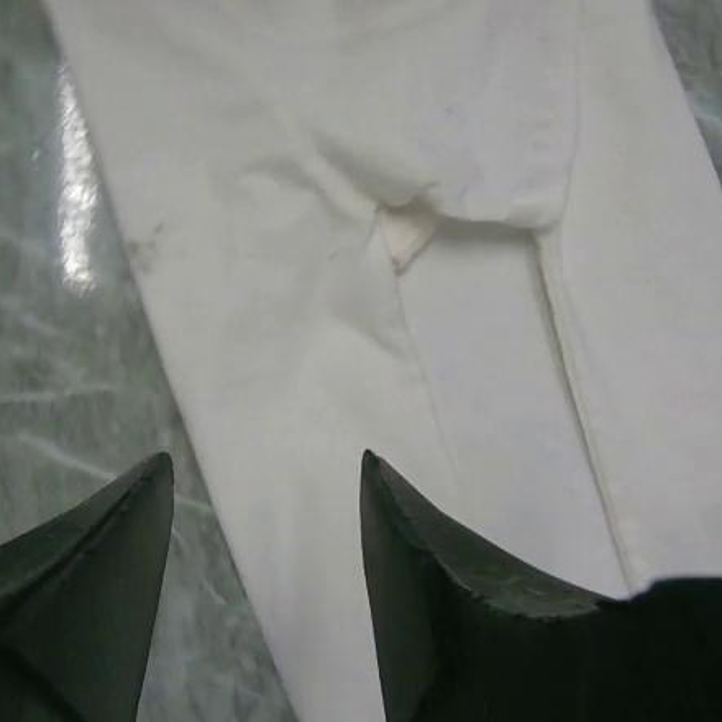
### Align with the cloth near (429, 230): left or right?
right

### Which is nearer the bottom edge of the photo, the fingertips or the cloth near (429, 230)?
the fingertips

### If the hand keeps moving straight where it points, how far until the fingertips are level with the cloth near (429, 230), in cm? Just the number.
16

